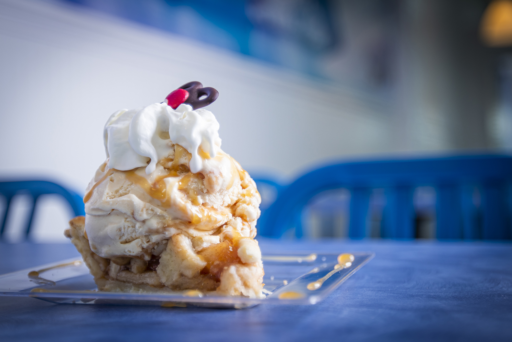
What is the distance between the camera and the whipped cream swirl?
34.0cm
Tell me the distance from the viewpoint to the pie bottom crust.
31.8cm
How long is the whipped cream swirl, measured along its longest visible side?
6.5cm
